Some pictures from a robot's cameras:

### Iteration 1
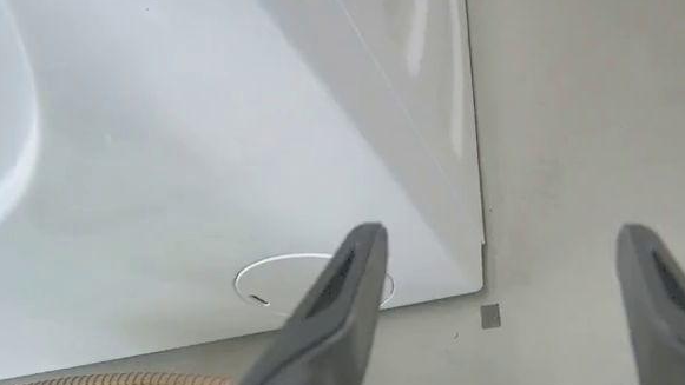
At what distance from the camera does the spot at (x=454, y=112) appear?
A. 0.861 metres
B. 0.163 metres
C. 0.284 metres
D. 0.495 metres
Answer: D

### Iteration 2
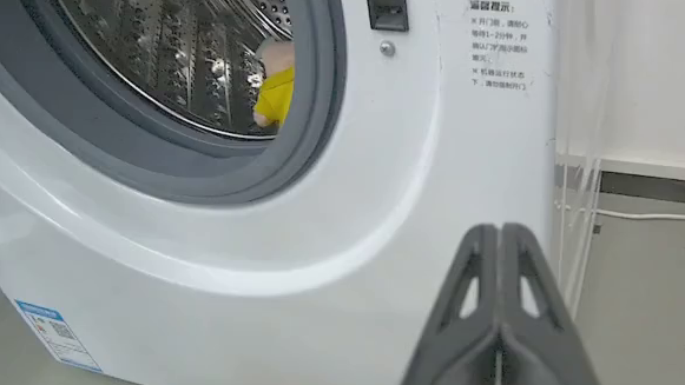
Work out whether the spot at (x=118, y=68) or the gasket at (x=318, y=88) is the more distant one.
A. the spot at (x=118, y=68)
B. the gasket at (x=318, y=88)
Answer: A

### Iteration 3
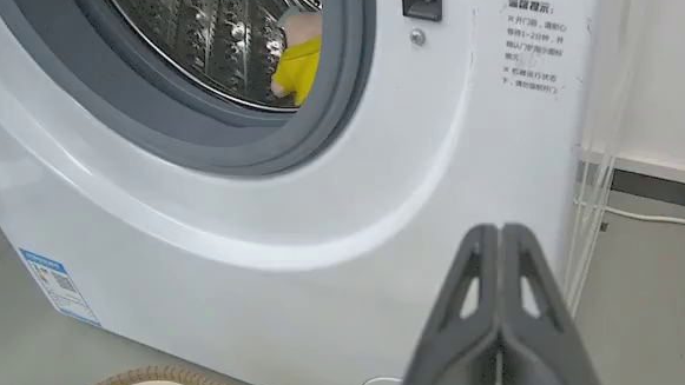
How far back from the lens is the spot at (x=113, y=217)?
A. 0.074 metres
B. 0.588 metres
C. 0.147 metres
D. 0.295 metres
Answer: B
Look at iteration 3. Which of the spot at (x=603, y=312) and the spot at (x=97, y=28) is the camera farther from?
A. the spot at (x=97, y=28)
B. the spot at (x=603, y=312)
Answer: B
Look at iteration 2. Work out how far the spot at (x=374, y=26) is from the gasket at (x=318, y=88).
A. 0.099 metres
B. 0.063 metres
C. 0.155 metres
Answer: B
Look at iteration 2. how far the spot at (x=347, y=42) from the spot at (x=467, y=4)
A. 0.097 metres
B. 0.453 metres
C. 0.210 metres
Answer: A
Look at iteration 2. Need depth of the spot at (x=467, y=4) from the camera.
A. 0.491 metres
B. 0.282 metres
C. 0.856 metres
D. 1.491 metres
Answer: B
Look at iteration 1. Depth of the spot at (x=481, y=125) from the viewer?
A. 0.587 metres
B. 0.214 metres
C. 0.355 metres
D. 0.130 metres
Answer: A
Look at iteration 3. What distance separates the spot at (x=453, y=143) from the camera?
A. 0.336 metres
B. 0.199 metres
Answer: A
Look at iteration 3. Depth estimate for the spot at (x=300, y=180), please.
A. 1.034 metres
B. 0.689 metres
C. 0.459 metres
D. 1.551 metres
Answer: C
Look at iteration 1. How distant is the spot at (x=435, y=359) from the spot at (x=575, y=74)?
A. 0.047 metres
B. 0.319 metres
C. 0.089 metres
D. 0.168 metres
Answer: B
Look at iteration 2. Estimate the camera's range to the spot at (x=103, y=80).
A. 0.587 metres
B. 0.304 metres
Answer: A
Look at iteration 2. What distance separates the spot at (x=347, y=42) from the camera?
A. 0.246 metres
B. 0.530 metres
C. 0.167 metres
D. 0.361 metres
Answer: D
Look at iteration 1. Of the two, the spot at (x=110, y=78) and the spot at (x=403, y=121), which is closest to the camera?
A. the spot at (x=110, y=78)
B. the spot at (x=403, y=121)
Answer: A
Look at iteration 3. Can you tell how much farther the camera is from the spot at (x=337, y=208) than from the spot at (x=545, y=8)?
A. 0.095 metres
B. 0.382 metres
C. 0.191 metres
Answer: C
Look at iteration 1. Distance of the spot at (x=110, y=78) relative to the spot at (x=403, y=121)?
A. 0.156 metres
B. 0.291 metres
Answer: A
